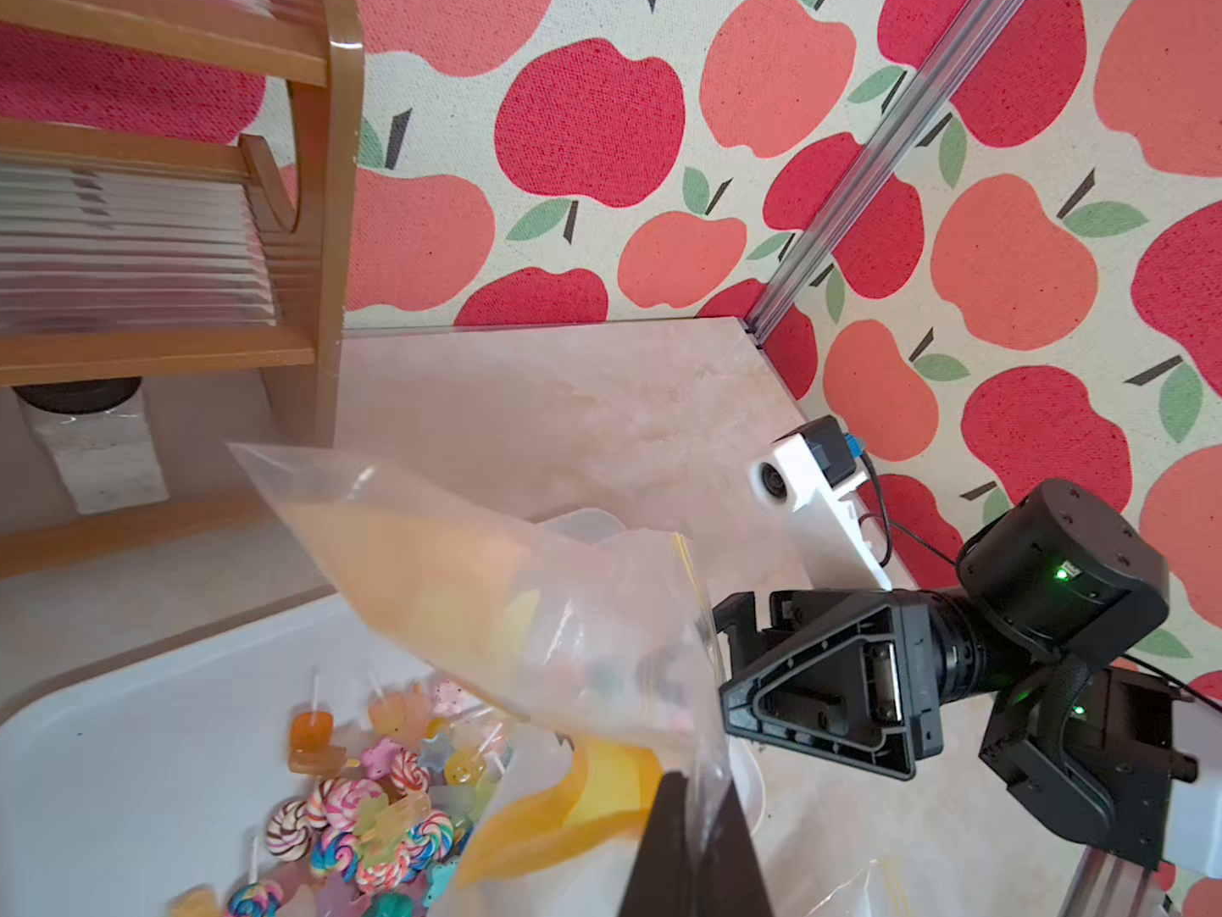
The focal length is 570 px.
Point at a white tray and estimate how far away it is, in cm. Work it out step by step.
Position in the image: (130, 776)
Opposite edges: (42, 699), (248, 852)
Span in pixels = sqrt((248 - 42)^2 + (852 - 699)^2) = 257 px
True span ≈ 12.3 cm
Depth = focal length * true span / span in pixels = 570 * 12.3 / 257 = 27.3 cm
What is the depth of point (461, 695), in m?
0.38
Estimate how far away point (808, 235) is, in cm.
76.8
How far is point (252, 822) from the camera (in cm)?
29.7
